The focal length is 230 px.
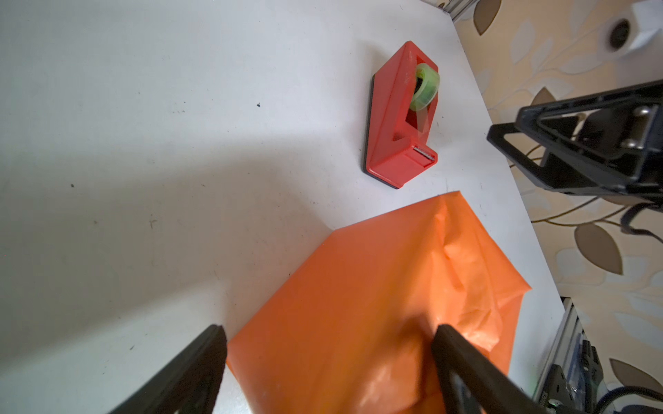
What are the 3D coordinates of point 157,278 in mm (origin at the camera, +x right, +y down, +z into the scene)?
(-116, 45, 156)

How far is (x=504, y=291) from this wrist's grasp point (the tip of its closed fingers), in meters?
0.10

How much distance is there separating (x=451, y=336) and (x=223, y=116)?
0.22 meters

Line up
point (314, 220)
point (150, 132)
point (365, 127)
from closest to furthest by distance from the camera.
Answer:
point (150, 132), point (314, 220), point (365, 127)

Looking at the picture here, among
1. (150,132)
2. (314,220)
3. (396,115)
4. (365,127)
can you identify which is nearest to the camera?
(150,132)

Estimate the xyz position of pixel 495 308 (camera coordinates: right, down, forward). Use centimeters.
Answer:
(7.8, 4.5, 10.9)

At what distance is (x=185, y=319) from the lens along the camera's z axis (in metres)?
0.16

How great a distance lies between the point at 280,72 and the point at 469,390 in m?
0.28

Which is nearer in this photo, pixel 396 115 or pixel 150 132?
pixel 150 132

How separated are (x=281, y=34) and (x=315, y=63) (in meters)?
0.05

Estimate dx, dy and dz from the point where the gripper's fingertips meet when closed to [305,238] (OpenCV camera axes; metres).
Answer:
(-0.023, -0.023, 0.125)

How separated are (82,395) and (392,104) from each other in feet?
1.08

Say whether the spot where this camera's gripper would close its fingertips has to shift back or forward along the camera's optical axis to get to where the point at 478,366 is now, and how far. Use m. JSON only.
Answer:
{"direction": "back", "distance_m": 0.025}

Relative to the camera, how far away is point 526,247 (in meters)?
0.49

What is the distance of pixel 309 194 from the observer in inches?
9.20

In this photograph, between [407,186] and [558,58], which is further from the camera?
[558,58]

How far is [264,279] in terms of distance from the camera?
0.628ft

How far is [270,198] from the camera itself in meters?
0.21

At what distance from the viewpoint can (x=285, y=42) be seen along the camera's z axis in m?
0.26

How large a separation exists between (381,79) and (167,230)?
291 mm

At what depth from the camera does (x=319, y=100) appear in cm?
27.1

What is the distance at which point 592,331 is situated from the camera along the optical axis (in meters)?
0.54

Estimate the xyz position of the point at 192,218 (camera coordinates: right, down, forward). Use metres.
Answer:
(-0.104, 0.008, 0.174)

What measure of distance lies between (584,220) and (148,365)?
77.3 centimetres

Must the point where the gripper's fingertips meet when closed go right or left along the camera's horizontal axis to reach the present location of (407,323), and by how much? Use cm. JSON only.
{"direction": "right", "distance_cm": 3.0}

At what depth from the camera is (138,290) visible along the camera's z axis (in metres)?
0.15

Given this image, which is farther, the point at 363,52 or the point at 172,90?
the point at 363,52
